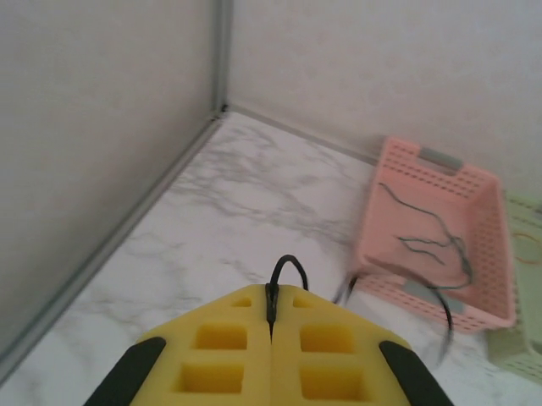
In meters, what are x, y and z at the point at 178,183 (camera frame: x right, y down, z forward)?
(-0.157, -0.032, 0.567)

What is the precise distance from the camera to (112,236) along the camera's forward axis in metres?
0.498

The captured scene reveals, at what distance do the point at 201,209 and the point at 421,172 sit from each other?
1.348 feet

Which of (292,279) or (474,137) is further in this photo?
(474,137)

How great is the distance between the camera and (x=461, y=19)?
468 millimetres

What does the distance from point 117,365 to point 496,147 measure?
27.06 inches

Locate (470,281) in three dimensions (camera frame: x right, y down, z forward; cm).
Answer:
(32.0, 12.6, 52.1)

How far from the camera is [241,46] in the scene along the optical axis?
0.639 metres

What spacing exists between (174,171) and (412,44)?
445 millimetres

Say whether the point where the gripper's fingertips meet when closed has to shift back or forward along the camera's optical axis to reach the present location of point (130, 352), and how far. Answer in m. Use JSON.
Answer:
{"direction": "back", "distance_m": 0.035}

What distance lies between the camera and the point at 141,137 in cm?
53.9

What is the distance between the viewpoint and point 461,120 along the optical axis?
0.570 meters

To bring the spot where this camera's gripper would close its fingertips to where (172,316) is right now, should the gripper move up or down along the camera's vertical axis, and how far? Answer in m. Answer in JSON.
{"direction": "down", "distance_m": 0.120}

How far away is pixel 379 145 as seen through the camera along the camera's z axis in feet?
2.199

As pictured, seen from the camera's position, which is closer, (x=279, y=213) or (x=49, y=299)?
(x=49, y=299)

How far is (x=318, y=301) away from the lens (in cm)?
8.0

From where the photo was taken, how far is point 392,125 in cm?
62.9

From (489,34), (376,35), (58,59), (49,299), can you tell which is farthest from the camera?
(376,35)

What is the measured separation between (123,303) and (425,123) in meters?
0.578

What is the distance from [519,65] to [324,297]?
44.4 centimetres

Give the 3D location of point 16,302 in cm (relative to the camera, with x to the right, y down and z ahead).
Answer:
(-31.9, 12.6, 41.1)

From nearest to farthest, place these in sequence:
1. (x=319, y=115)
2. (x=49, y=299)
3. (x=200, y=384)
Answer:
(x=200, y=384) < (x=49, y=299) < (x=319, y=115)

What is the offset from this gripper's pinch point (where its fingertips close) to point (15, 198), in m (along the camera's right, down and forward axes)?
(-0.273, -0.034, 0.255)

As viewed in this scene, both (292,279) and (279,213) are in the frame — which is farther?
(279,213)

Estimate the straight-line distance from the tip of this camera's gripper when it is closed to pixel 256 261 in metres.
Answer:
0.409

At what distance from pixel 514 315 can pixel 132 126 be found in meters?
0.589

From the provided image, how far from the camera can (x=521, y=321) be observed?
0.414 m
